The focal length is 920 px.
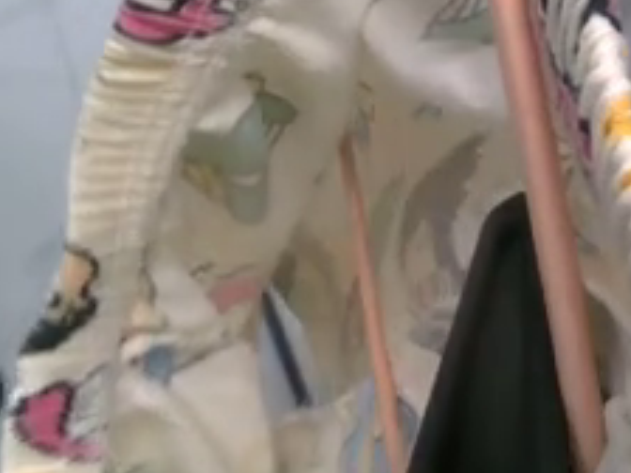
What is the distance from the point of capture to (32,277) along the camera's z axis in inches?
45.90

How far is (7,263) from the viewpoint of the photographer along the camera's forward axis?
3.815 ft

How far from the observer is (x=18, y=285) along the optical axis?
1158mm

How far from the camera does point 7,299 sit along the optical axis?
1.147 metres

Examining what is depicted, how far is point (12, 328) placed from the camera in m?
1.135
